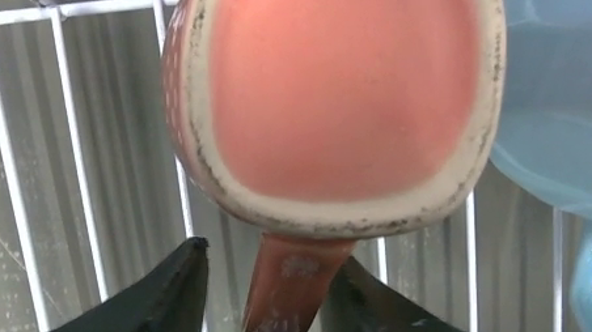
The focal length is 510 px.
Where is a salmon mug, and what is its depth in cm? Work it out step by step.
Pixel: (335, 51)
Edge pixels: (184, 166), (504, 53)
Apparent span = √((504 − 184)² + (166 − 53)²) = 339 px
Physical span ≈ 4.5 cm
Distance from the camera = focal length × physical span ÷ apparent span = 510 × 4.5 ÷ 339 = 6.8 cm
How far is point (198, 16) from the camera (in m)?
0.06
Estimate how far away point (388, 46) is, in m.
0.07
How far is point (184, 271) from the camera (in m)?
0.12
